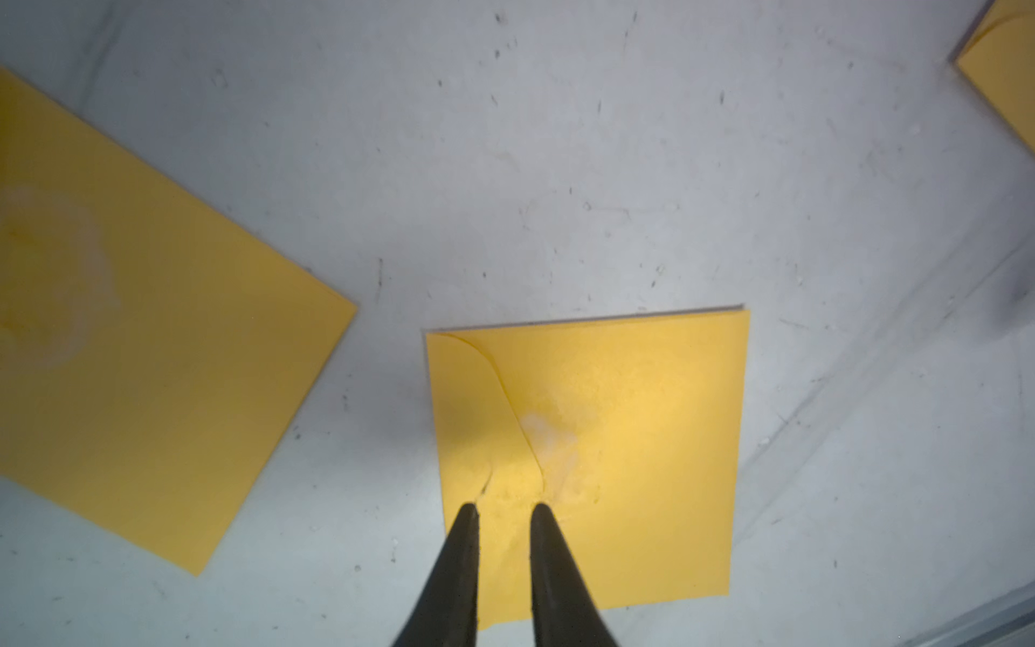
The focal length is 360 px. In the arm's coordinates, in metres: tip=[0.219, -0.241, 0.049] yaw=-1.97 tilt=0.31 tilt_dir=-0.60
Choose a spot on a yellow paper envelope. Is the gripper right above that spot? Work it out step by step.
Yellow paper envelope: at (170, 335)
Where the gripper would land: (503, 454)
Offset right in the picture ≈ -0.105 m
Offset up in the picture ≈ 0.043 m
Picture right, in the arm's axes = (cos(yaw), sin(yaw)) = (cos(-1.97), sin(-1.97)) = (-0.389, -0.921)
Picture up, in the arm's axes = (-sin(yaw), cos(yaw)) = (0.921, -0.389)
Move = offset right × picture right + offset up × picture up = -0.105 × (-0.389, -0.921) + 0.043 × (0.921, -0.389) = (0.080, 0.080) m
Goal = tip + move = (0.219, -0.241) + (0.080, 0.080) = (0.299, -0.161) m
Distance to move = √(0.080² + 0.080²) = 0.113 m
Lined up (within 0.02 m)? 0.113 ≥ 0.02, so no
